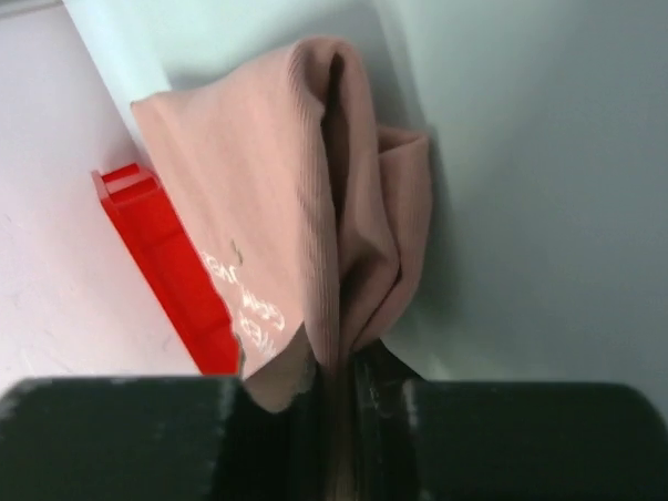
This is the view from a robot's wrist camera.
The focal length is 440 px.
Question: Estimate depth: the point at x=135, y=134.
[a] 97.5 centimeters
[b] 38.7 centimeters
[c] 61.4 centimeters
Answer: c

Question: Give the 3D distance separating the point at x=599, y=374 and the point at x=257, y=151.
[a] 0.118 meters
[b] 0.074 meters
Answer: a

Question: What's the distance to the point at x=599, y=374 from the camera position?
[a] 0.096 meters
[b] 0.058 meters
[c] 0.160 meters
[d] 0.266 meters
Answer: a

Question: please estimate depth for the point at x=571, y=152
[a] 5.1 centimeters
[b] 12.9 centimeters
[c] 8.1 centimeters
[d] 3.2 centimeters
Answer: c

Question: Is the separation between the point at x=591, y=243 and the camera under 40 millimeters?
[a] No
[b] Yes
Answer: a

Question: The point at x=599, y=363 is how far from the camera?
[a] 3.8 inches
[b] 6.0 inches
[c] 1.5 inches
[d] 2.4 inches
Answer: a

